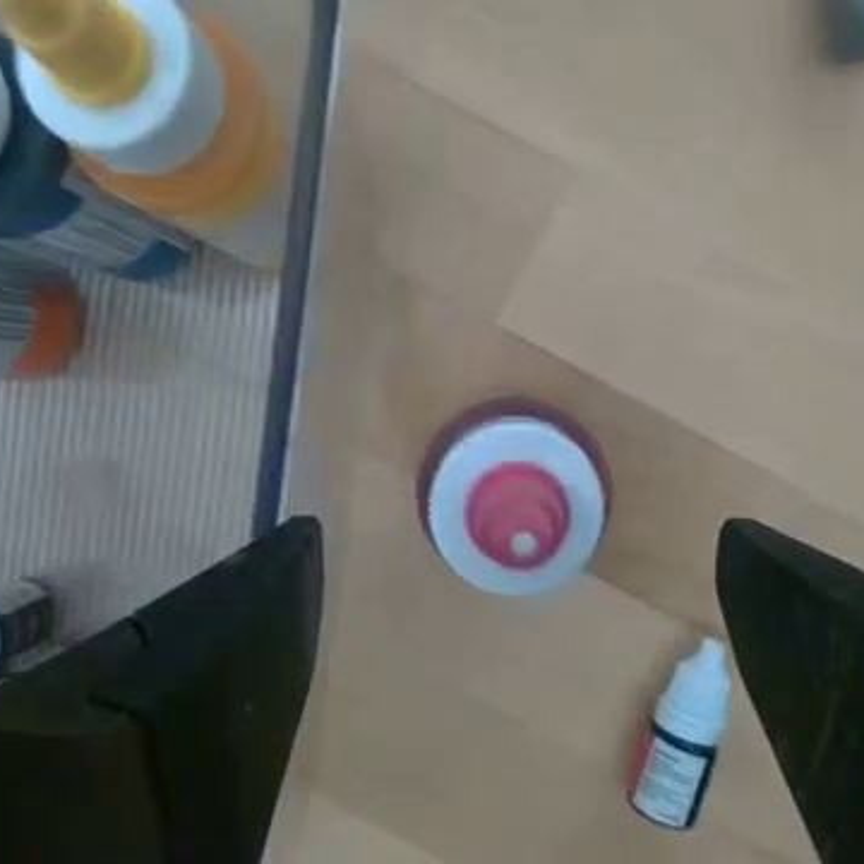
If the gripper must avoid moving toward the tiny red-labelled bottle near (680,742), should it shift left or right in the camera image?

Left.

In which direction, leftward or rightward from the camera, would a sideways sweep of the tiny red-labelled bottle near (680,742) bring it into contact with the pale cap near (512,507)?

Leftward.

